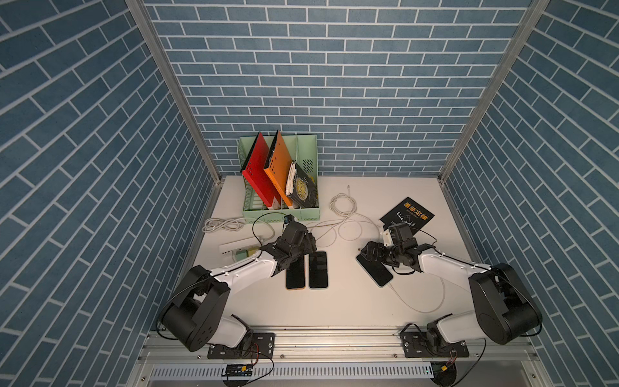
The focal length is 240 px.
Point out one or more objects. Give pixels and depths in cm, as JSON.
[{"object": "small black controller board", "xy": [231, 370], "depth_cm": 73.4}, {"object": "red folder", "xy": [253, 170], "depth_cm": 86.6}, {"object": "black book in organizer", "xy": [301, 191], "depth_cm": 99.5}, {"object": "grey power strip cord", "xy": [233, 223], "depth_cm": 99.3}, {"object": "orange folder", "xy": [279, 159], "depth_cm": 89.7}]
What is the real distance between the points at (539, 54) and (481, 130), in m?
0.308
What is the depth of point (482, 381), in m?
0.706
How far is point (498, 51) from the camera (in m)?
0.822
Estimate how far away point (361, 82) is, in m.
0.892
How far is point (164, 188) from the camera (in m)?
0.850
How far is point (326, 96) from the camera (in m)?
0.936
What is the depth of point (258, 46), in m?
0.801
